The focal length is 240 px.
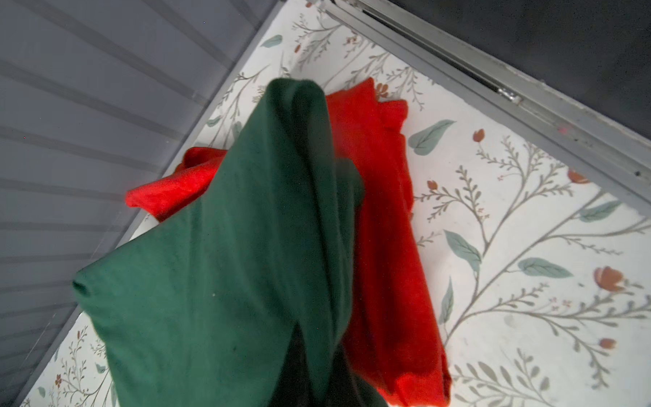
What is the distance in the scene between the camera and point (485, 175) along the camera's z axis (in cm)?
16.1

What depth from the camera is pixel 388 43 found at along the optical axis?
0.200 metres

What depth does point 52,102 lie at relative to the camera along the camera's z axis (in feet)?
0.711

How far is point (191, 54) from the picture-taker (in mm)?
264

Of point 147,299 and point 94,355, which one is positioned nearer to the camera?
point 147,299

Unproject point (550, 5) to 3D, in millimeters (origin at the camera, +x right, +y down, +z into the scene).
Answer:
(129, -107, 141)

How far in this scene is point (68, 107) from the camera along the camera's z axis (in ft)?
0.746

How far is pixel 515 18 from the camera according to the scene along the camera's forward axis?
0.536 feet

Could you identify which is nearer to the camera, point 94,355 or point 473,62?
point 473,62

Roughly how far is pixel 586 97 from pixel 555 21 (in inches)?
2.40

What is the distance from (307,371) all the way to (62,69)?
0.310m

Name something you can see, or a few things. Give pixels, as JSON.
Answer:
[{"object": "red shirt", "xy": [389, 247]}]

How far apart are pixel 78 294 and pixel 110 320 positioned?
0.034 meters

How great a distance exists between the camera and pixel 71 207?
29.2 centimetres

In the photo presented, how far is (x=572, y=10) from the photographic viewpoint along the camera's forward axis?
0.135 m

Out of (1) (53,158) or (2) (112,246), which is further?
(2) (112,246)

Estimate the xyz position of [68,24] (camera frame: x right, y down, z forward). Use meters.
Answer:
(-0.214, -0.140, 0.191)
